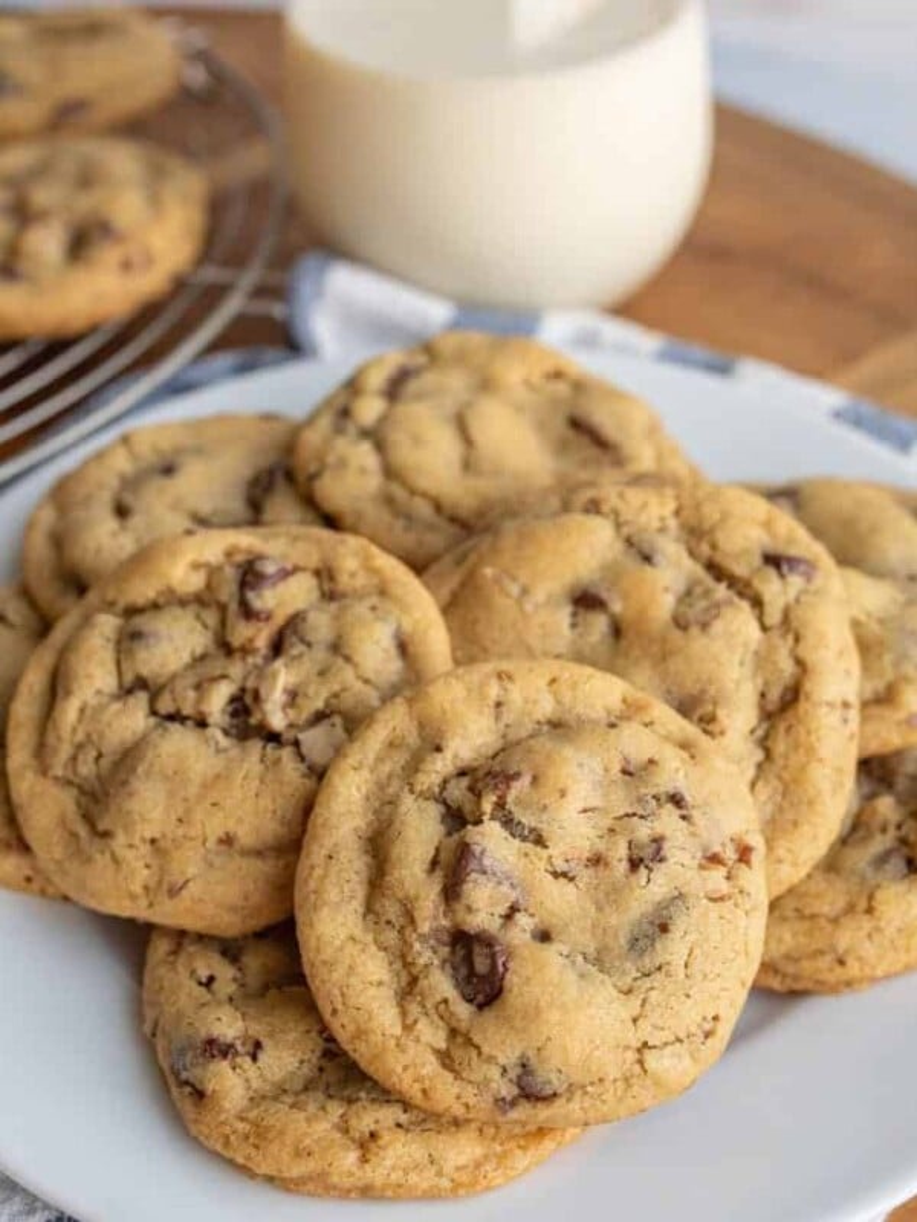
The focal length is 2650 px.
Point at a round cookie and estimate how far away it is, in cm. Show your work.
Position in the image: (531, 895)
Edges: (324, 790), (742, 1005)
Span in pixels = sqrt((742 - 324)^2 + (1005 - 790)^2) = 470 px
Physical span: about 7.9 cm
Depth = focal length * physical span / span in pixels = 2650 * 7.9 / 470 = 44.5 cm
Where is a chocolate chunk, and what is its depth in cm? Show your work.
Position in the image: (477, 967)
Edges: (466, 931), (486, 1005)
Span in pixels = sqrt((486 - 466)^2 + (1005 - 931)^2) = 77 px
Physical span: about 1.3 cm
Depth = focal length * physical span / span in pixels = 2650 * 1.3 / 77 = 44.7 cm
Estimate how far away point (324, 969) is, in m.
0.441
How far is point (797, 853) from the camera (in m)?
0.471
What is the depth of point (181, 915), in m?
0.465
